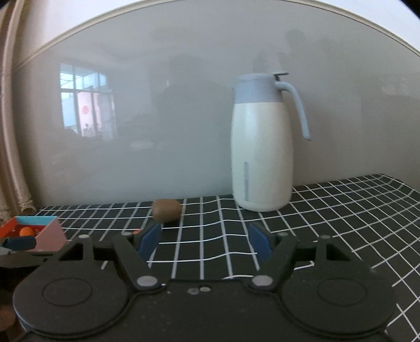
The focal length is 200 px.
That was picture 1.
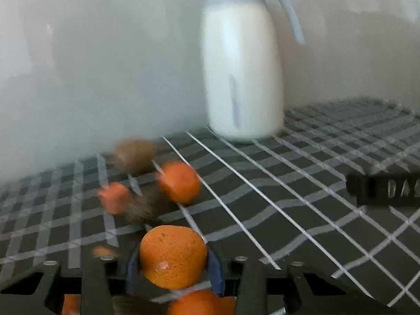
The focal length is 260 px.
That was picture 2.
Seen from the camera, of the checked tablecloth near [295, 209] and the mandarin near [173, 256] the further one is the checked tablecloth.
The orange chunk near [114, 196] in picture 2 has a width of 3.5 cm.
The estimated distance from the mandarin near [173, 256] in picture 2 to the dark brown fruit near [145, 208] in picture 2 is 11.8 cm.
